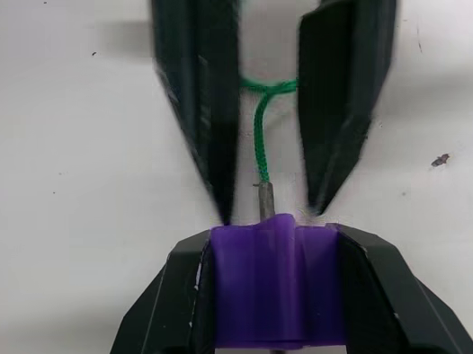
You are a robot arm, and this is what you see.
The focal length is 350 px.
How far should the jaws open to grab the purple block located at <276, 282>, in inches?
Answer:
Just about 1.1 in.
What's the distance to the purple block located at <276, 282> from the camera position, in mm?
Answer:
81 mm.
